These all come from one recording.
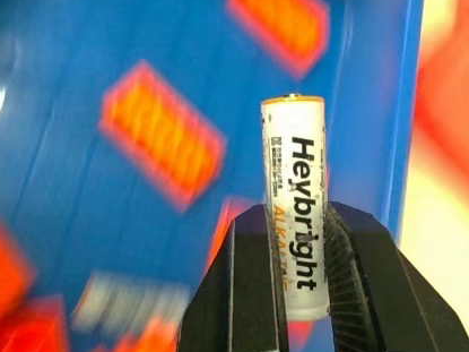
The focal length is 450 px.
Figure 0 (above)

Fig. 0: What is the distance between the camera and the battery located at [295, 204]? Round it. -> About 0.09 m
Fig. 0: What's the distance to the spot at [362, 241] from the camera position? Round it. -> About 0.08 m
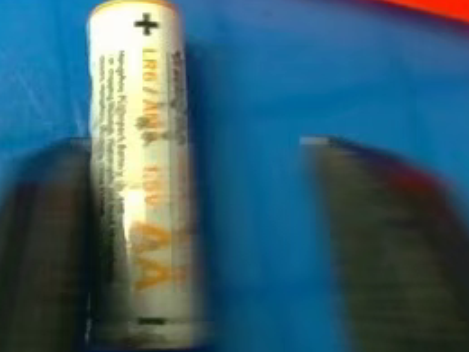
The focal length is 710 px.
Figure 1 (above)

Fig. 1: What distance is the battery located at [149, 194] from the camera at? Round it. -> About 0.09 m
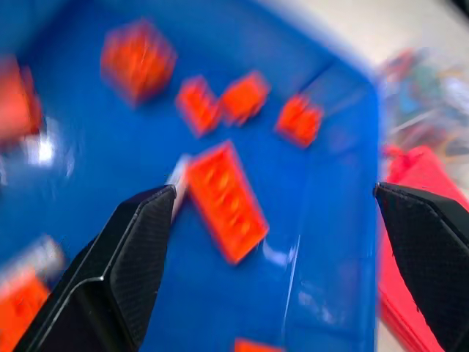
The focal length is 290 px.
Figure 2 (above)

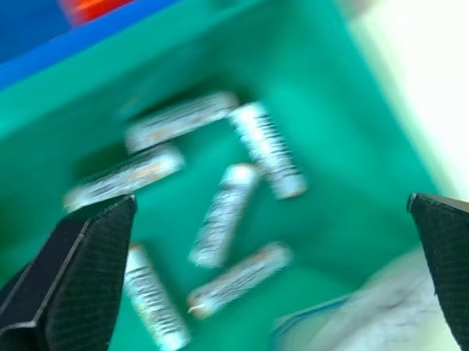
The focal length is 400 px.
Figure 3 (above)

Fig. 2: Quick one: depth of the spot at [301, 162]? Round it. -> About 0.24 m
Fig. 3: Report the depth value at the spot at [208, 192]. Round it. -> About 0.19 m
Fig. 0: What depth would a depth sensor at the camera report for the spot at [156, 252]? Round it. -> About 0.21 m
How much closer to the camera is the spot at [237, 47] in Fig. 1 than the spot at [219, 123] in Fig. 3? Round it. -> 0.08 m
